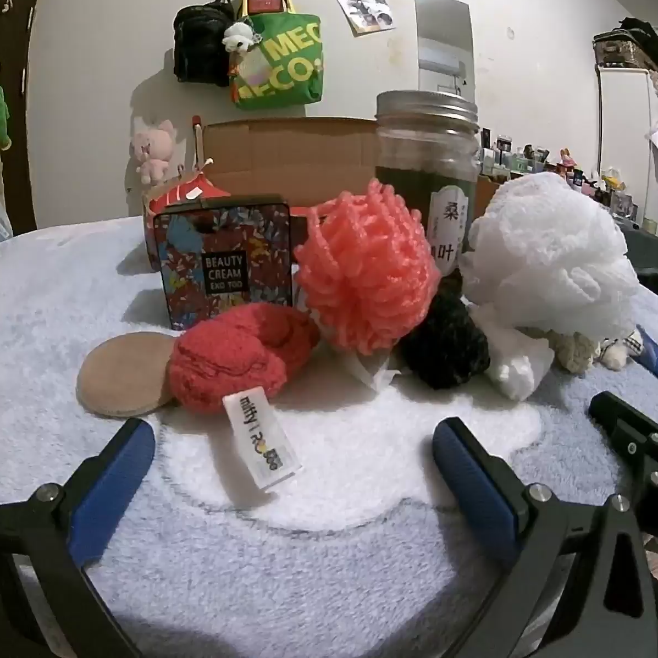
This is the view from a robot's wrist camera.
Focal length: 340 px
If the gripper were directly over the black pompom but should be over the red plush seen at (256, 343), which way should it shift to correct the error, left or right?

Left.

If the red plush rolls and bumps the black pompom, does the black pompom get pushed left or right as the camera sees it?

Right.

